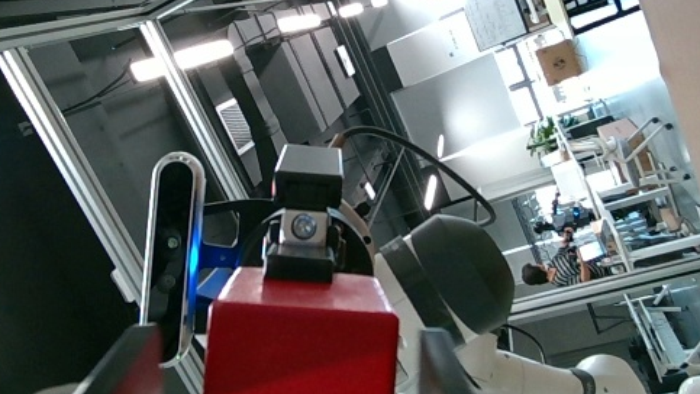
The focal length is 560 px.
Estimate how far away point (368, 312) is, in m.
0.136
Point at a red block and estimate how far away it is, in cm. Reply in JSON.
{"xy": [302, 354], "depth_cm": 13.5}
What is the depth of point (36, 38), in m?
1.177
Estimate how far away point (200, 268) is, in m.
0.241
